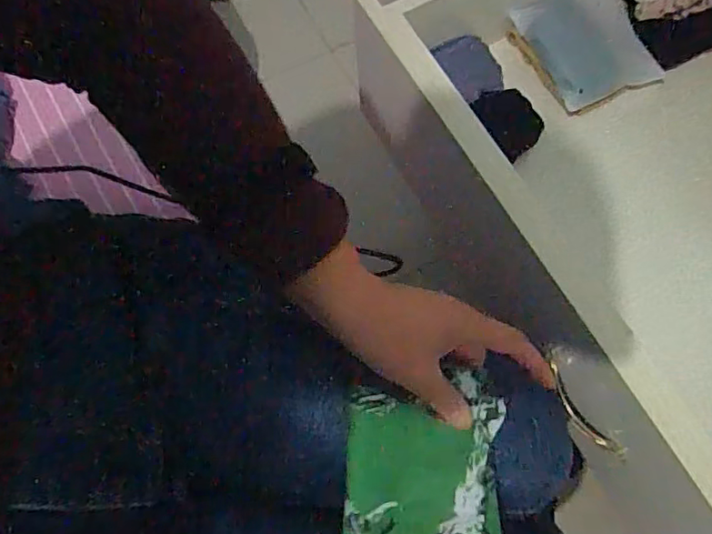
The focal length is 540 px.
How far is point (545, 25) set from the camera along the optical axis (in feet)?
2.12

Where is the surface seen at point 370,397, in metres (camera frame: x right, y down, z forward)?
(0.009, 0.083, 0.348)

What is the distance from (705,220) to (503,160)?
0.935ft

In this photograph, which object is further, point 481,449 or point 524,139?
point 524,139

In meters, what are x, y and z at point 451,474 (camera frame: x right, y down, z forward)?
(0.060, 0.130, 0.343)

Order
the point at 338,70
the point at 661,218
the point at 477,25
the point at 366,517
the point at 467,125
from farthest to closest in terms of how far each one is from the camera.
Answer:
the point at 338,70 > the point at 477,25 > the point at 661,218 > the point at 467,125 > the point at 366,517

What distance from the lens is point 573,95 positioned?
631 millimetres

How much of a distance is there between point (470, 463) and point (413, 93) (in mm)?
354

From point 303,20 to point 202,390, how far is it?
1091 millimetres

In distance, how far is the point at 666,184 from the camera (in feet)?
2.08

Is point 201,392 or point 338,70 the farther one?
point 338,70

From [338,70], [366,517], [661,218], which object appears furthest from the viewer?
[338,70]

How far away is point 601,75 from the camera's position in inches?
25.20

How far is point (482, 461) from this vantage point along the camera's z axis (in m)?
0.35

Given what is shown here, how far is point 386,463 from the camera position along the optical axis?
34.3cm

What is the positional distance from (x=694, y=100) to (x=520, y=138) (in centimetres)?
22.0

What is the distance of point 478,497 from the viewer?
341 millimetres

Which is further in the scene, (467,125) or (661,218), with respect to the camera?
(661,218)

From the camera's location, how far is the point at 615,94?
2.141ft

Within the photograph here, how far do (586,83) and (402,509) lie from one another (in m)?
0.53

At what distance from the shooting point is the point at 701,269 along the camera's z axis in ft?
2.02

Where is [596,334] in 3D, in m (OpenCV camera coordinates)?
(0.203, 0.057, 0.457)

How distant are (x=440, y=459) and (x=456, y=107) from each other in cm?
32.4
